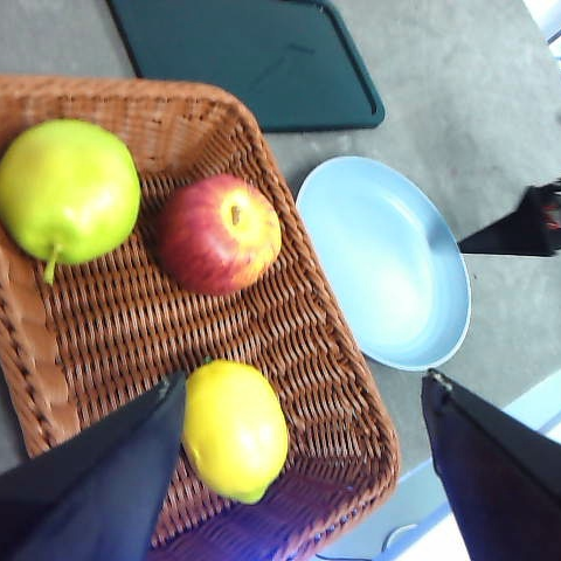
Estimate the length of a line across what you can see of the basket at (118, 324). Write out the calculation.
Actual size ≈ 19.7 cm
Opposite edges: (4, 373), (310, 244)
Apparent size = √((310 − 4)² + (373 − 244)²) = 332 px
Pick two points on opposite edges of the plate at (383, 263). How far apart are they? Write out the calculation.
Actual size ≈ 20.8 cm
Opposite edges: (345, 157), (439, 364)
Apparent size = √((439 − 345)² + (364 − 157)²) = 227 px
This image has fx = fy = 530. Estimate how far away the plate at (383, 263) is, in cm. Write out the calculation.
Distance from the camera = focal length × actual size / apparent size = 530 × 20.8 / 227 = 48.6 cm
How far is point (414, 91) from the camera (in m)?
0.635
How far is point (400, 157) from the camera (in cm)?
56.9
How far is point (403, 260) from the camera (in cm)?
50.6
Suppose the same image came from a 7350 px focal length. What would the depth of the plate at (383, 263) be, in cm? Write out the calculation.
Distance from the camera = focal length × actual size / apparent size = 7350 × 20.8 / 227 = 673.5 cm
